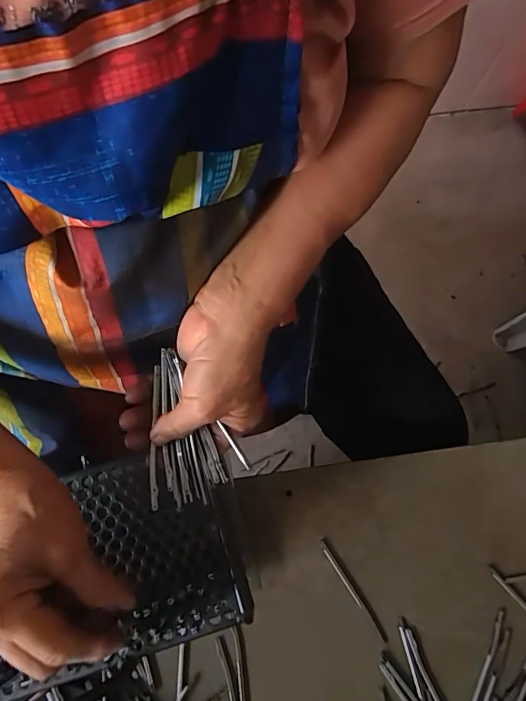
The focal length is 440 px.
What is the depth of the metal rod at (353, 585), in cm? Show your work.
Endpoints: (320, 538), (387, 643)
Actual size ≈ 11.8 cm
Size in the image = sqrt((387 - 320)^2 + (643 - 538)^2) = 125 px
Depth = focal length * actual size / size in the image = 440 * 11.8 / 125 = 41.5 cm
